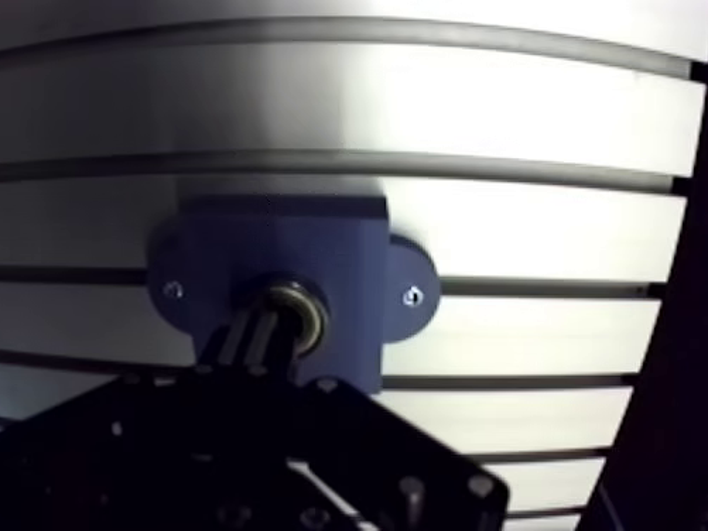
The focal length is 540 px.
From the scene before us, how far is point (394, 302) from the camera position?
0.688 feet

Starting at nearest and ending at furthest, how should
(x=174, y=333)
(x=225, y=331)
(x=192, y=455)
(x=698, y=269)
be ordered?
1. (x=192, y=455)
2. (x=225, y=331)
3. (x=174, y=333)
4. (x=698, y=269)

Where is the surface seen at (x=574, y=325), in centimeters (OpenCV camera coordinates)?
(9.8, 2.6, 22.7)

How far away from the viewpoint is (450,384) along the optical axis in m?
0.245

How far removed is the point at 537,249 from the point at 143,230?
0.530ft

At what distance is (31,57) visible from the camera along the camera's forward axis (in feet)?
0.603

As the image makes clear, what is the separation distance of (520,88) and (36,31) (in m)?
0.191

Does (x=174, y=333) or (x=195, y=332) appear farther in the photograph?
(x=174, y=333)

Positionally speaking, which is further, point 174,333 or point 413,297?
point 174,333

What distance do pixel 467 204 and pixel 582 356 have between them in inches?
3.76

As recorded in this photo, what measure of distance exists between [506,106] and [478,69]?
17mm

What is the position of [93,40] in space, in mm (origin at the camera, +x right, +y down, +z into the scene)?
(-103, -90, 184)

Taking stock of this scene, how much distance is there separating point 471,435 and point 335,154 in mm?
151

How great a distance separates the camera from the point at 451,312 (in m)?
0.225

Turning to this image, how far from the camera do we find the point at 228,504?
3.44 inches

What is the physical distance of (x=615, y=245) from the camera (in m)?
0.210

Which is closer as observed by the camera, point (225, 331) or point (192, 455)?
point (192, 455)

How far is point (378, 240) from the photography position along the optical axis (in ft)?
0.611

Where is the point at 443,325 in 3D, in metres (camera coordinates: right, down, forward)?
(0.038, 0.025, 0.228)

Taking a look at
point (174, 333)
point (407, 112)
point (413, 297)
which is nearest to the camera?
point (407, 112)

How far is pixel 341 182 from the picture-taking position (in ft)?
0.665

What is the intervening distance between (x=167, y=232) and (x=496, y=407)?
169 millimetres

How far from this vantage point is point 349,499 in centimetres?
11.7
